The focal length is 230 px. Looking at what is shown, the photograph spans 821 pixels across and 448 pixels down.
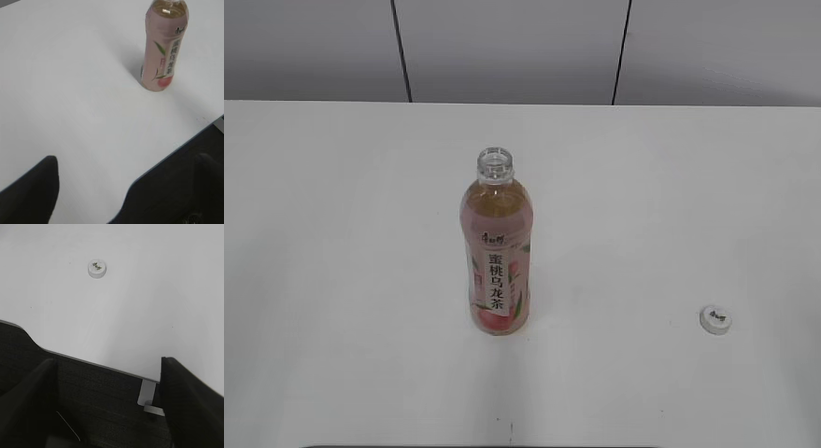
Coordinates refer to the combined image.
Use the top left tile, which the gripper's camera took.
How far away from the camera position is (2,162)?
0.36 meters

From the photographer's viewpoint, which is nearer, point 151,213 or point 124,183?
point 124,183

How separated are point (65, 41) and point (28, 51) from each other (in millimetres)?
79

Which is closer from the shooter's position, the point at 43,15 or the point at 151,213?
the point at 43,15

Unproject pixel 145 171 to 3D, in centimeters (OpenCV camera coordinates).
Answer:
(5.0, 8.8, 34.2)

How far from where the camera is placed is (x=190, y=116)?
38.1cm

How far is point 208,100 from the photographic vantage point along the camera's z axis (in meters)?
0.40

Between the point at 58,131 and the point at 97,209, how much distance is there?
0.453 feet

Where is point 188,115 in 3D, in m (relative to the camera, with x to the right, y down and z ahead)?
(0.129, 0.005, 0.383)

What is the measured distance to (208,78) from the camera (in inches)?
16.51

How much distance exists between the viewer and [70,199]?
1.078 ft

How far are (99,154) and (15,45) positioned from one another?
0.31 metres

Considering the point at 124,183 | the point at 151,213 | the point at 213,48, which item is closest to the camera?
the point at 124,183

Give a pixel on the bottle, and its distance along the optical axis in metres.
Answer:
(163, 46), 0.319 metres

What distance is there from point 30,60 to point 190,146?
0.87 m

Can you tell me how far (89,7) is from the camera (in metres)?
0.55

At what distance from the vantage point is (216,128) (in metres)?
1.14

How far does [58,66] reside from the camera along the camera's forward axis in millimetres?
458
